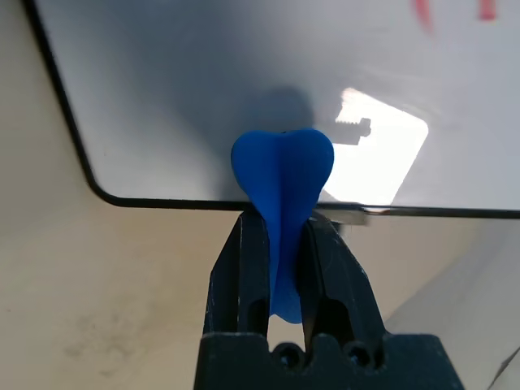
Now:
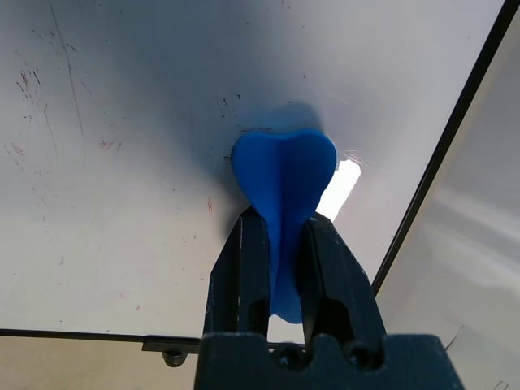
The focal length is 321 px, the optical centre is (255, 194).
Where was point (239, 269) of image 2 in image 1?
on the gripper
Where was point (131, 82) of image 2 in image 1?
out of view
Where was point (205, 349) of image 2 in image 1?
on the gripper
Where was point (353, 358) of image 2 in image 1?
on the gripper
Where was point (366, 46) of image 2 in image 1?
out of view
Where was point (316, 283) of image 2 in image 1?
on the gripper
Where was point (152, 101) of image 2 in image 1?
out of view
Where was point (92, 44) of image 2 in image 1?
out of view
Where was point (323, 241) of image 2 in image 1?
on the gripper
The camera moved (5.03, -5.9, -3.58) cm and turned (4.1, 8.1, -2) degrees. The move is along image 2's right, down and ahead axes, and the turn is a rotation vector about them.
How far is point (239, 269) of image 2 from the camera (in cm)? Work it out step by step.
In image 1: it moves with the camera, so can't triangulate
Estimated depth ≈ 8.6 cm
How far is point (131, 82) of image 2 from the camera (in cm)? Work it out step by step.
In image 1: out of view, so can't triangulate
Estimated depth ≈ 10.7 cm
